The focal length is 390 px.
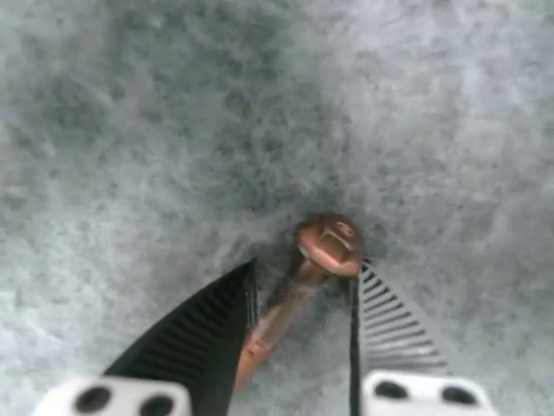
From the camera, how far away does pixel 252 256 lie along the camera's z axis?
0.12 metres

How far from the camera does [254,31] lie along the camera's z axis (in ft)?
0.31

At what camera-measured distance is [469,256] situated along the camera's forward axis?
0.12 metres

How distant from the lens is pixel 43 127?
106 millimetres

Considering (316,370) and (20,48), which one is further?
(316,370)

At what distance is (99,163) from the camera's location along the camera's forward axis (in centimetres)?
11.0

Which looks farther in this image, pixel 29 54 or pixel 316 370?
pixel 316 370

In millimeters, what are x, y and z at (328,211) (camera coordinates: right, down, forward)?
(15, 1, 113)

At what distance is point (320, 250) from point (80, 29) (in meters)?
0.08

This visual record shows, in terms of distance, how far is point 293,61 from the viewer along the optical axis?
0.10m

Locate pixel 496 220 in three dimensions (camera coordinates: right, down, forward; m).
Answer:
(0.061, 0.003, 0.110)

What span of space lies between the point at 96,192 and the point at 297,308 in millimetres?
69

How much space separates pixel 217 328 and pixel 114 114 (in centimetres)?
6.2

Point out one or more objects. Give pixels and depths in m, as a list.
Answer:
- copper bolt (315, 260): 0.111 m

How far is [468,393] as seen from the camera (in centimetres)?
7.3

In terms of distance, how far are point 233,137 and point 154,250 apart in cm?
4.3

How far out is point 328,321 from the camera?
0.13m
